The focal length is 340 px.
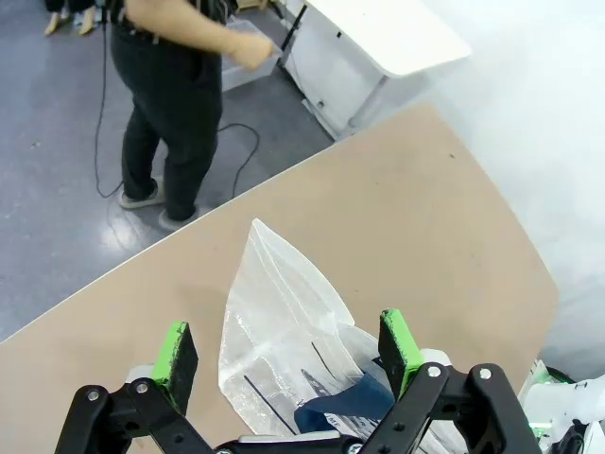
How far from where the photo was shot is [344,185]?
533mm

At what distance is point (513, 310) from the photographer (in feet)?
1.869

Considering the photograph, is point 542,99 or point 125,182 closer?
point 542,99

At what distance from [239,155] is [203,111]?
76.8 centimetres

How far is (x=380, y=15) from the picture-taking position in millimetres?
775

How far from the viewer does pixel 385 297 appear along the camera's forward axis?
483mm

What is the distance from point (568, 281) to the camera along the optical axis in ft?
3.808

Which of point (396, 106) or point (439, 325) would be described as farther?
point (396, 106)

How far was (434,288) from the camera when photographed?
52.0 cm

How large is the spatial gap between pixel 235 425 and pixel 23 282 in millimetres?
1215

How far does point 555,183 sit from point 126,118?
1.867m

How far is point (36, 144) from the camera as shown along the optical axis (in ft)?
4.015

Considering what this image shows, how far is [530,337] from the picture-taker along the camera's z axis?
0.564m

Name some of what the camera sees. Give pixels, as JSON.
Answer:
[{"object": "bag", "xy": [284, 345]}]

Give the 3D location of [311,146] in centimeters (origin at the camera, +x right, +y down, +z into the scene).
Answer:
(4.8, -43.5, 170.9)

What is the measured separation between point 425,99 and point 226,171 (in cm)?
91.8

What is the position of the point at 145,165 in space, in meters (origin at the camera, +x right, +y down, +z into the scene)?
(-0.556, -0.236, 1.115)

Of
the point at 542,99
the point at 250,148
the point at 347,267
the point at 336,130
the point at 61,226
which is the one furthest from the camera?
the point at 336,130
